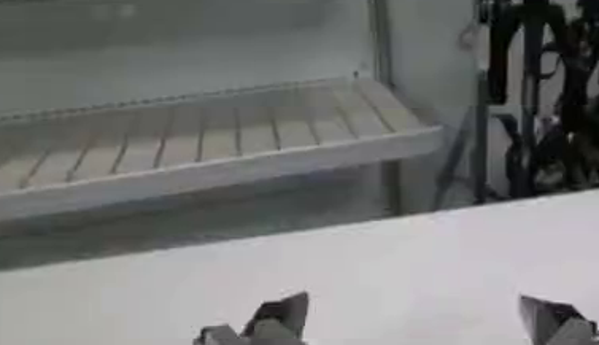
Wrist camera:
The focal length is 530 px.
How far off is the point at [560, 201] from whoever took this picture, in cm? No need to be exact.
42 centimeters.

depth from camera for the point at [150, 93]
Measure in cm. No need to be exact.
111 centimeters.

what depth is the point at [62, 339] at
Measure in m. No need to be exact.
0.35 meters.

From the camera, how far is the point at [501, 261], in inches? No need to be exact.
14 inches.

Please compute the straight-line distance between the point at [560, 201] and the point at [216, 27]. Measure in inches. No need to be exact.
32 inches.

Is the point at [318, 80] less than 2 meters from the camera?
Yes.

